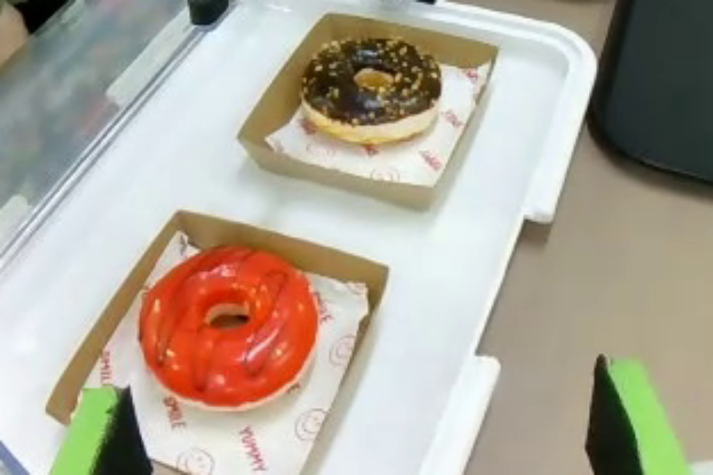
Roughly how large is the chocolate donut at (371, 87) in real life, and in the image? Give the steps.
True size ~ 9.1 cm
Opposite edges: (302, 91), (439, 91)
Apparent size = 439 - 302 = 137 px
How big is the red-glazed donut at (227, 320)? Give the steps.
True size ~ 9.3 cm
Opposite edges: (140, 327), (316, 327)
Apparent size = 316 - 140 = 176 px
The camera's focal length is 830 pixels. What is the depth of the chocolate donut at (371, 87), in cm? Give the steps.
Depth = focal length * true size / apparent size = 830 * 9.1 / 137 = 55.1 cm
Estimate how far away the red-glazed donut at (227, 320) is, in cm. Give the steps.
Depth = focal length * true size / apparent size = 830 * 9.3 / 176 = 43.9 cm
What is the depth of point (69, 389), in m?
0.411
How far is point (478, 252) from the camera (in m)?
0.473
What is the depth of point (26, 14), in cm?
77.6
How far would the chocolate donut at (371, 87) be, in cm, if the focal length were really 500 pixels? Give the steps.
Depth = focal length * true size / apparent size = 500 * 9.1 / 137 = 33.2 cm
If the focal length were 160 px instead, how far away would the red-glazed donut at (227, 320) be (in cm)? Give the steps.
Depth = focal length * true size / apparent size = 160 * 9.3 / 176 = 8.5 cm
